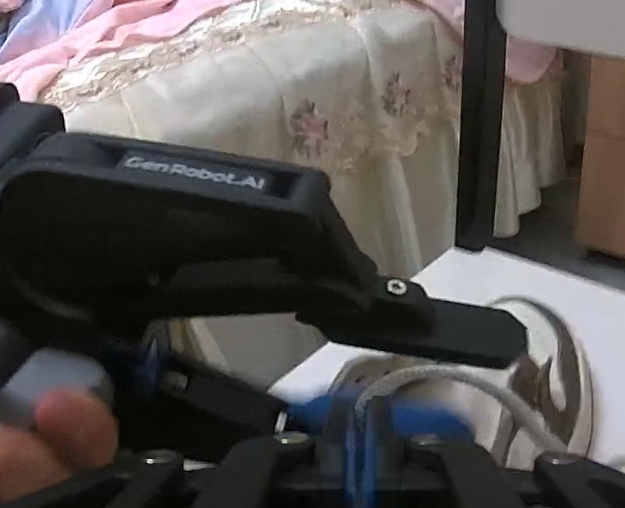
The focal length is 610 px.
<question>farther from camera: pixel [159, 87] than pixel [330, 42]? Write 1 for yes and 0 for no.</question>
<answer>0</answer>
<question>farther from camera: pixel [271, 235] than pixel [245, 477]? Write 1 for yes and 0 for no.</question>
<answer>1</answer>
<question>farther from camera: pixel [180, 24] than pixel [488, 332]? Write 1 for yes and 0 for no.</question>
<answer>1</answer>
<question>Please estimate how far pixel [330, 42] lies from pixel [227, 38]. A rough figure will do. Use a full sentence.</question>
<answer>The distance separating pixel [330, 42] and pixel [227, 38] is roughly 0.11 metres.</answer>
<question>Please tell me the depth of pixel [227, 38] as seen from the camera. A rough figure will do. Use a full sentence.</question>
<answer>Relative to the camera, pixel [227, 38] sits at a depth of 0.56 metres.</answer>
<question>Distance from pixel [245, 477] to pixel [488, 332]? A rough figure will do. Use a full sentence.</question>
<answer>Between pixel [488, 332] and pixel [245, 477], the distance is 0.11 metres.</answer>
